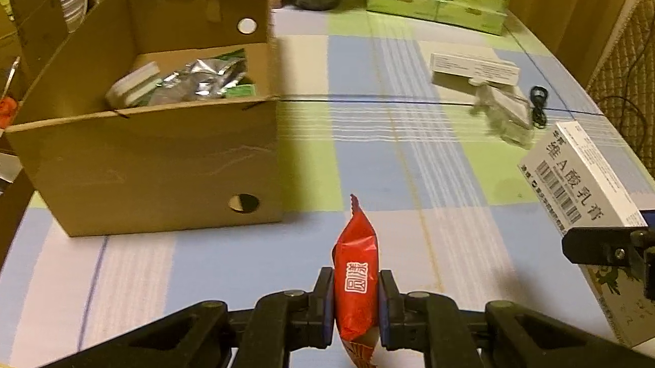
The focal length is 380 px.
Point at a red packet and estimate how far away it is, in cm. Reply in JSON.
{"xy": [356, 248], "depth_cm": 12.8}
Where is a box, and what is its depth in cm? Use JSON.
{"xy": [199, 164], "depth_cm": 25.5}
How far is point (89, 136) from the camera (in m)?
0.210
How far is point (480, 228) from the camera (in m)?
0.351
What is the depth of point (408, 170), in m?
0.395
